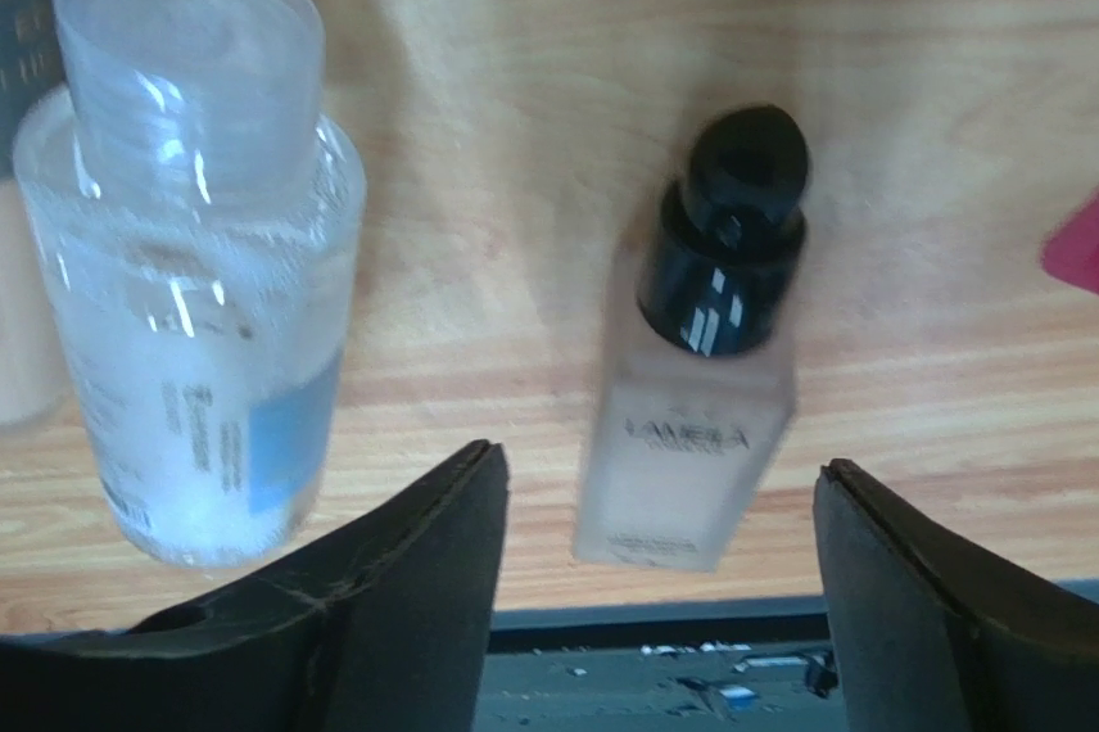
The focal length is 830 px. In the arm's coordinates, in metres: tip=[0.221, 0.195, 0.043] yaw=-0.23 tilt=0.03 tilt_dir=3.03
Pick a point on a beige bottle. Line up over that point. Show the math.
Beige bottle: at (696, 375)
Where the gripper would land: (661, 466)
Error right in the image ~ 0.005 m
Error up in the image ~ 0.021 m
Image right, in the arm's axes = (cos(yaw), sin(yaw)) = (cos(-0.23), sin(-0.23)) = (0.974, -0.228)
Image up, in the arm's axes = (-sin(yaw), cos(yaw)) = (0.228, 0.974)
Move = error right * image right + error up * image up = 0.005 * (0.974, -0.228) + 0.021 * (0.228, 0.974) = (0.010, 0.019) m
Target = tip + move = (0.221, 0.195) + (0.010, 0.019) = (0.231, 0.214) m
Length of the move = sqrt(0.010**2 + 0.019**2) = 0.021 m
Lined up before moving (within 0.02 m)? 0.021 >= 0.02, so no
